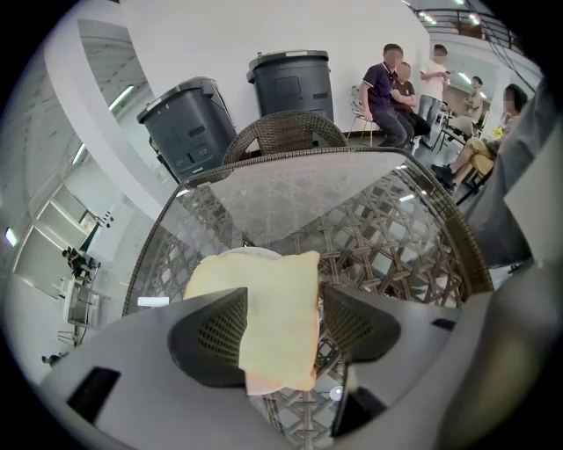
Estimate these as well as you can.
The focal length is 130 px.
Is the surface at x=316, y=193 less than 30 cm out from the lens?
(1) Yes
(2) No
(1)
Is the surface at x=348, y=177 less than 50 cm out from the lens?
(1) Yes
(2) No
(1)
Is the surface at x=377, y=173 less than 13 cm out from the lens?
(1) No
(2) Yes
(1)
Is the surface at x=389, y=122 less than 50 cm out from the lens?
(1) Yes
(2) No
(2)
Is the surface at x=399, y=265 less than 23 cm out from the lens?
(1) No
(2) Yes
(2)
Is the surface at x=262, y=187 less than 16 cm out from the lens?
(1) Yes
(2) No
(2)
